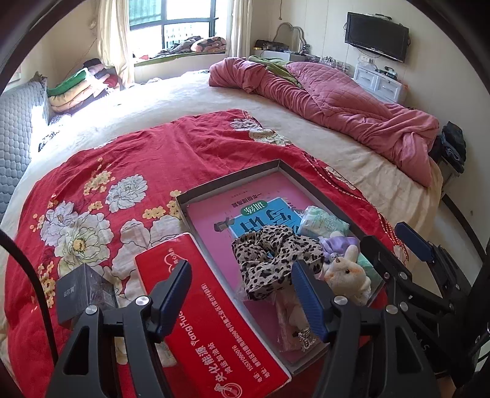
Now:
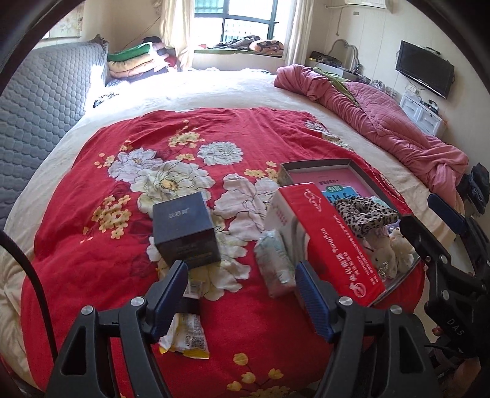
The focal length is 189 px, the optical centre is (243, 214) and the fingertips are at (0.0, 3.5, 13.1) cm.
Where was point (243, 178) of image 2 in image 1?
[139, 225]
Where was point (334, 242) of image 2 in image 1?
[195, 330]
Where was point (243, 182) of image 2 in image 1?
[137, 231]
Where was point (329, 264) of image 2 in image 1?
[184, 363]
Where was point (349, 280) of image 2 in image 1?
[214, 380]
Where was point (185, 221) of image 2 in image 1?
[72, 299]
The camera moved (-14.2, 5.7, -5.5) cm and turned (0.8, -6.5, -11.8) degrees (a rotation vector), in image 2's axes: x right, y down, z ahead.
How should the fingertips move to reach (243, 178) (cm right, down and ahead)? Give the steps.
Match in image 1: (139, 225)
Lens distortion: too large to triangulate
Depth by eye ≈ 35.1 cm
Right of the camera = (x − centre x) × depth / focal length = (243 − 243) × 35.1 / 189 = 0.0 cm
Down from the camera = (y − centre y) × depth / focal length = (178 − 214) × 35.1 / 189 = -6.7 cm
From the fingertips = (right, down, depth) − fingertips = (0.0, -6.7, 35.1) − (0.0, 3.5, 13.1) = (0.0, -10.2, 22.0) cm
Is that point where the fingertips would close? no
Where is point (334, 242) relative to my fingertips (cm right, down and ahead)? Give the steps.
Match in image 1: (195, 330)
Lens distortion: too large to triangulate
Depth by eye ≈ 18.6 cm
Right of the camera ≈ 10.0 cm
Down from the camera ≈ 3.0 cm
From the fingertips = (right, down, depth) − fingertips = (10.0, 3.0, 18.6) − (0.0, 3.5, 13.1) = (10.0, -0.5, 5.5) cm
Is that point where the fingertips would close? no
